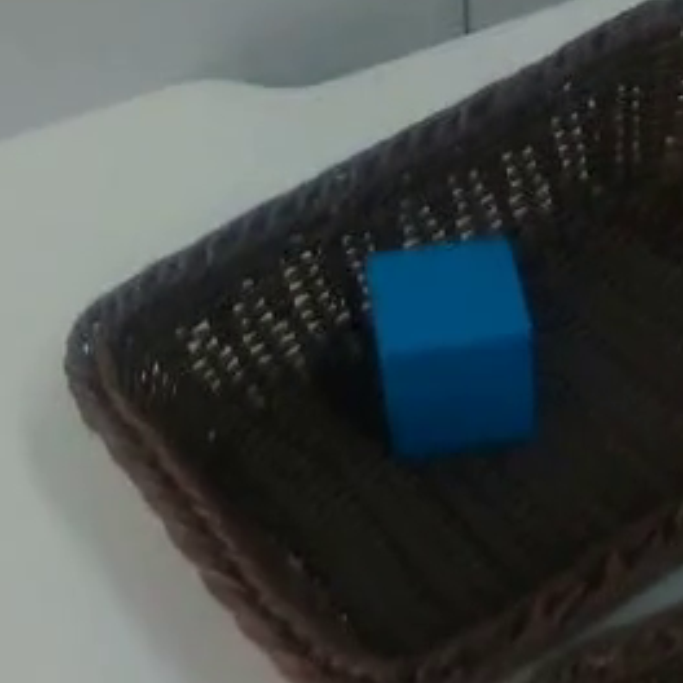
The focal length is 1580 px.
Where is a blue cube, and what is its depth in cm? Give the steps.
Position in the image: (451, 314)
Edge pixels: (440, 246), (469, 449)
Span in the image = √((469 − 440)² + (449 − 246)²) = 205 px
Physical span ≈ 6.8 cm
Distance = focal length × physical span ÷ span in the image = 1580 × 6.8 ÷ 205 = 52.4 cm
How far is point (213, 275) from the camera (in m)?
0.533
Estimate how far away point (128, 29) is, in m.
0.661
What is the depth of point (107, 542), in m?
0.552
